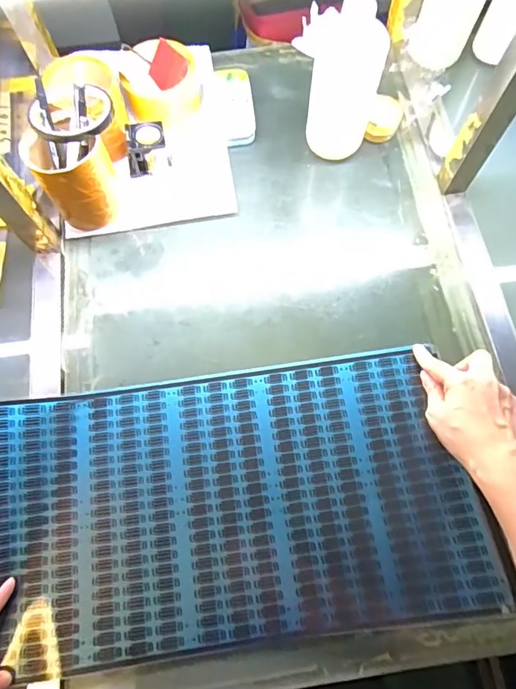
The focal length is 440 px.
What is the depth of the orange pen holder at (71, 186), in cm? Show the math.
Edges: (29, 127), (102, 228)
Real span ≈ 14.3 cm
Span in pixels = √((102 − 29)² + (228 − 127)²) = 125 px
Depth = focal length × real span ÷ span in pixels = 440 × 14.3 ÷ 125 = 50.3 cm
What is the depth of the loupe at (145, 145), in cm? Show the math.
Edges: (144, 122), (144, 176)
Real span ≈ 6.6 cm
Span in pixels = 176 − 122 = 54 px
Depth = focal length × real span ÷ span in pixels = 440 × 6.6 ÷ 54 = 53.8 cm
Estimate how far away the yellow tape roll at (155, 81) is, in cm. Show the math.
Edges: (163, 38), (164, 124)
Real span ≈ 10.8 cm
Span in pixels = √((164 − 163)² + (124 − 38)²) = 86 px
Depth = focal length × real span ÷ span in pixels = 440 × 10.8 ÷ 86 = 55.3 cm
